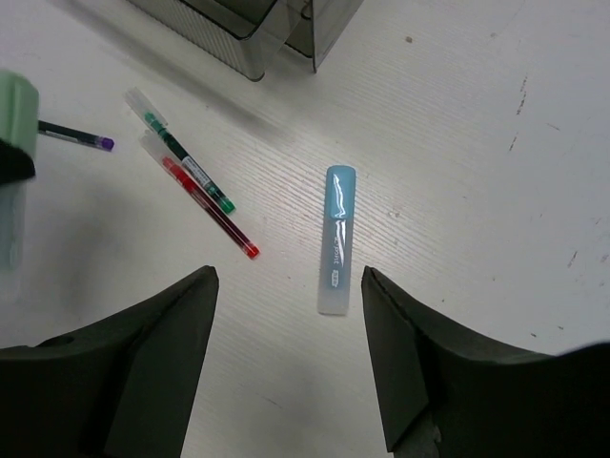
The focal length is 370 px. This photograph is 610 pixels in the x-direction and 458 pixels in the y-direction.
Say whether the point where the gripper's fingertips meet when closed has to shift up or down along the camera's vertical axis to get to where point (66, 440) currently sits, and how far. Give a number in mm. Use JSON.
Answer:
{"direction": "down", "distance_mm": 18}

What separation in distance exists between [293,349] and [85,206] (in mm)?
214

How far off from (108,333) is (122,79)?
0.322 m

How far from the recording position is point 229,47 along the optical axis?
9.32 inches

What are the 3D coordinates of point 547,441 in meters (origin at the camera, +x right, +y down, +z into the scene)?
(0.029, 0.025, 0.044)

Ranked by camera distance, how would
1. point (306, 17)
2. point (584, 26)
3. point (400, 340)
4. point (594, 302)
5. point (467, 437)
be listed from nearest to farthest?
point (467, 437) → point (400, 340) → point (306, 17) → point (594, 302) → point (584, 26)

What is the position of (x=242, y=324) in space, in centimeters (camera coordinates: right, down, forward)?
(-5.0, 7.2, 29.9)

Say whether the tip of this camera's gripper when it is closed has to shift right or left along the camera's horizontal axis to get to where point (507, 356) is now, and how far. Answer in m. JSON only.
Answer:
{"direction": "right", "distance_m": 0.042}

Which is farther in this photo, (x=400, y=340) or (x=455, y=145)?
(x=455, y=145)

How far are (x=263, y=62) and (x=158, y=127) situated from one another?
11.8 centimetres

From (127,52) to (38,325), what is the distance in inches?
9.86

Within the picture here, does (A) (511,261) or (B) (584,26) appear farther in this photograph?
(B) (584,26)

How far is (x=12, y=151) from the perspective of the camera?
173 millimetres

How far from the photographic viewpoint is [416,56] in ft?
1.067

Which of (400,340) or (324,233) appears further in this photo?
(324,233)

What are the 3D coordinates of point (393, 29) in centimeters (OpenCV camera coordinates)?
(7.8, -18.3, 33.0)

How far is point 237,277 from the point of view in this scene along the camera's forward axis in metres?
0.304

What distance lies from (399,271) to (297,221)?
9.2 centimetres

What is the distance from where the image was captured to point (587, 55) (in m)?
0.319

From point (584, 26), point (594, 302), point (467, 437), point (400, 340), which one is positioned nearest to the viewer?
point (467, 437)

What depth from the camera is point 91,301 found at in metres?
0.306

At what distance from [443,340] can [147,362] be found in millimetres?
67

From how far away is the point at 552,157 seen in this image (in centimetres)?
30.8

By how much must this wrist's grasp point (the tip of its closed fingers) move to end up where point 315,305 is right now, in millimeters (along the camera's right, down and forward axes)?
(15, 40, 149)

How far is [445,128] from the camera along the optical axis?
1.034ft

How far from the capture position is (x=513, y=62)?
0.321 metres

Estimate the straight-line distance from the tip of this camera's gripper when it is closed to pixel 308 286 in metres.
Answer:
0.154
